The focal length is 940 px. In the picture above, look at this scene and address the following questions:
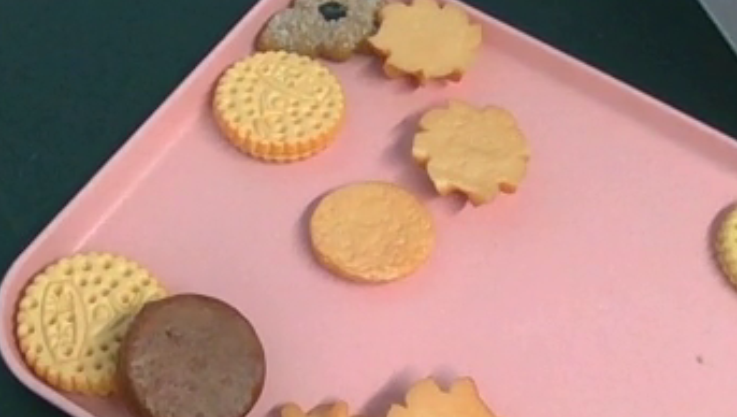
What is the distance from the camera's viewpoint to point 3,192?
33.3 centimetres

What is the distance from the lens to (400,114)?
362 millimetres

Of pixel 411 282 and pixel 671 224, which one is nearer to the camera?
pixel 411 282

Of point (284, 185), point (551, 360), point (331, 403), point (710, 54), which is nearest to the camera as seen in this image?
point (331, 403)

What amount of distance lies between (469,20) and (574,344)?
0.461ft

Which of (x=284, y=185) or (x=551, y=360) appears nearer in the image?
(x=551, y=360)

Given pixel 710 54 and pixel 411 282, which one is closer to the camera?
pixel 411 282

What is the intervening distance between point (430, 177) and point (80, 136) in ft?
0.423

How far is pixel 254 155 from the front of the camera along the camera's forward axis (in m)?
0.343

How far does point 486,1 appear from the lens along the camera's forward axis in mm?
407

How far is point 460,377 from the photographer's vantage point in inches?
11.57

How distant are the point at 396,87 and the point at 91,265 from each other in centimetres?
13.7

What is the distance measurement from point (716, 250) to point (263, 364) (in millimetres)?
172

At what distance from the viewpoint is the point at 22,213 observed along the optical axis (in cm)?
32.9

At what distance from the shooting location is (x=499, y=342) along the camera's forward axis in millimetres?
314

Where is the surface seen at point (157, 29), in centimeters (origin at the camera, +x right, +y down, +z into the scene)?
(-8.3, -6.9, 38.1)

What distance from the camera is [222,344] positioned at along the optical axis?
0.281 m

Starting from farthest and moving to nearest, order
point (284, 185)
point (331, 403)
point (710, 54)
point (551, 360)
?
1. point (710, 54)
2. point (284, 185)
3. point (551, 360)
4. point (331, 403)

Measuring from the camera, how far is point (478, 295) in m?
0.323

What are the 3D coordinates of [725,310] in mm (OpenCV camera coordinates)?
(127, 36, 328)

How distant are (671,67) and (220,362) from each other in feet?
0.762

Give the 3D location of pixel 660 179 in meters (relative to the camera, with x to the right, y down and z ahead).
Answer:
(0.112, -0.011, 0.358)

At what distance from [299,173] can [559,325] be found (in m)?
0.108
